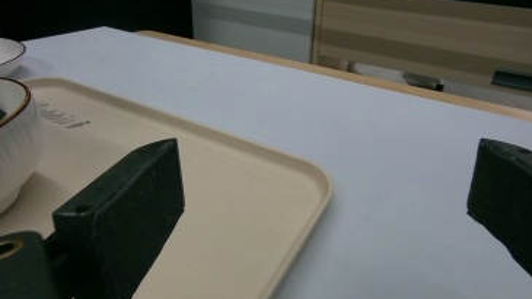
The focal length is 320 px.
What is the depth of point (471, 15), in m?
1.203
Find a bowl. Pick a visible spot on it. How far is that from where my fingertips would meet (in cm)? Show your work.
Where the fingertips would meet: at (321, 149), depth ≈ 11.2 cm
Bowl: at (10, 146), depth ≈ 17.0 cm
Forward = object depth − fingertip depth = 17.0 − 11.2 = 5.8 cm
Right of the fingertips ≈ -16.3 cm
Down from the fingertips ≈ 0.2 cm
Distance = √(forward² + right² + down²) = √(5.8² + (-16.3)² + 0.2²) = 17.3 cm
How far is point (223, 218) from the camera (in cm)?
20.9
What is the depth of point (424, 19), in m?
1.282
